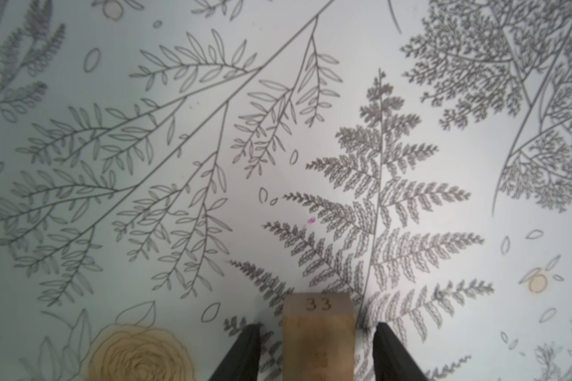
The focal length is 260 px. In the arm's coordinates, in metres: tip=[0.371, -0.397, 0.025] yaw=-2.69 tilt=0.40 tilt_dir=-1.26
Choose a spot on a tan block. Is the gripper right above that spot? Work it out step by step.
Tan block: at (319, 359)
Where the gripper would land: (312, 335)
Offset right in the picture ≈ 0.002 m
Offset up in the picture ≈ -0.001 m
Picture right, in the arm's axes = (cos(yaw), sin(yaw)) = (cos(-2.69), sin(-2.69)) = (-0.900, -0.436)
Picture up, in the arm's axes = (-sin(yaw), cos(yaw)) = (0.436, -0.900)
Move = offset right × picture right + offset up × picture up = 0.002 × (-0.900, -0.436) + (-0.001) × (0.436, -0.900) = (-0.002, 0.000) m
Target = tip + move = (0.371, -0.397) + (-0.002, 0.000) = (0.369, -0.397) m
Length of the move = √((-0.002)² + 0.000²) = 0.002 m
Lined up (within 0.02 m)? 0.002 < 0.02, so yes
